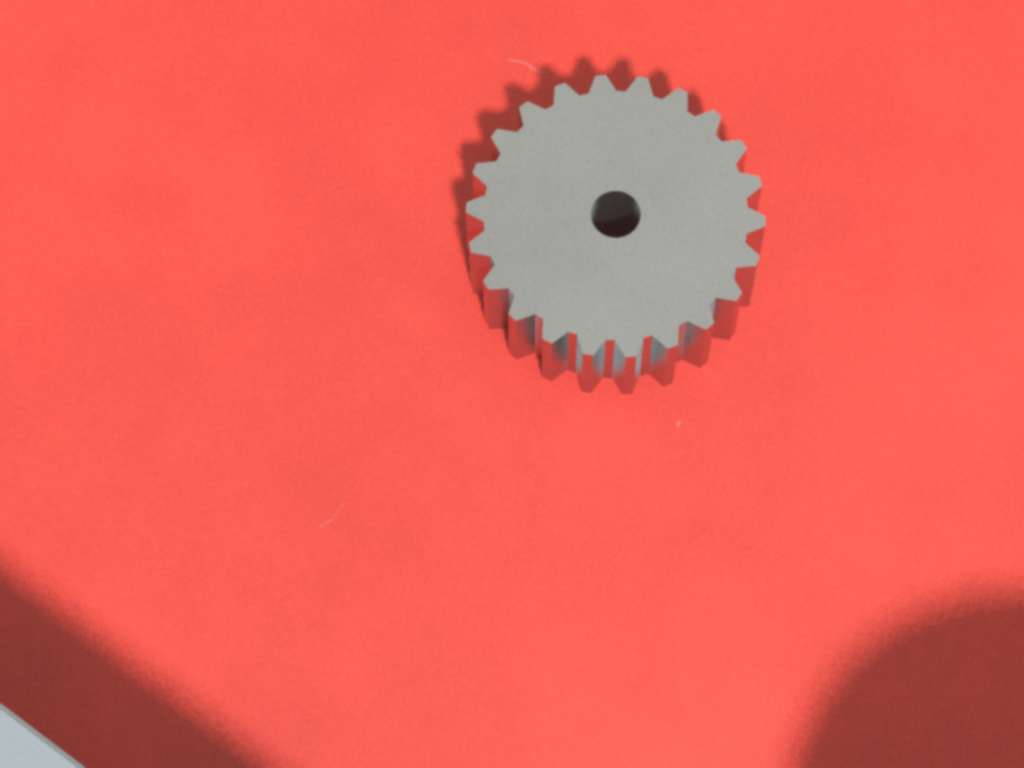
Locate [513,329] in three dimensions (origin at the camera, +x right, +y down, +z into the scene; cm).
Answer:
(0.0, -1.0, 64.6)

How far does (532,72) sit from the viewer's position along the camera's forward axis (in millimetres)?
677

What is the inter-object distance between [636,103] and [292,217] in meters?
0.067

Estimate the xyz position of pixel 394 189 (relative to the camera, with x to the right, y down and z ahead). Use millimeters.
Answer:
(-21, -35, 670)

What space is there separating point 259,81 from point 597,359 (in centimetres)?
8.6

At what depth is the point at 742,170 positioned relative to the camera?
658mm

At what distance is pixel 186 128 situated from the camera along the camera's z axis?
2.211ft

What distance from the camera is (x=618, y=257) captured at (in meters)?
0.643

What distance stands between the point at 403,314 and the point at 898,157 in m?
0.094

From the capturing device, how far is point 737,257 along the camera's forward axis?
64.3cm

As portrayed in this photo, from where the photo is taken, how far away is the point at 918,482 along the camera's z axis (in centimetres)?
65.4

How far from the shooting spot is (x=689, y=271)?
0.642 m

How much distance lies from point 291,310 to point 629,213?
0.063 metres

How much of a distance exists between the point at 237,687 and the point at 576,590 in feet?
0.202

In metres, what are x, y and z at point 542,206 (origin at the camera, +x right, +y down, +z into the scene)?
(0.005, -0.031, 0.646)

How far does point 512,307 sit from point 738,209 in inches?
1.70

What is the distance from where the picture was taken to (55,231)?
66.8cm

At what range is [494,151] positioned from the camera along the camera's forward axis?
65.3 cm
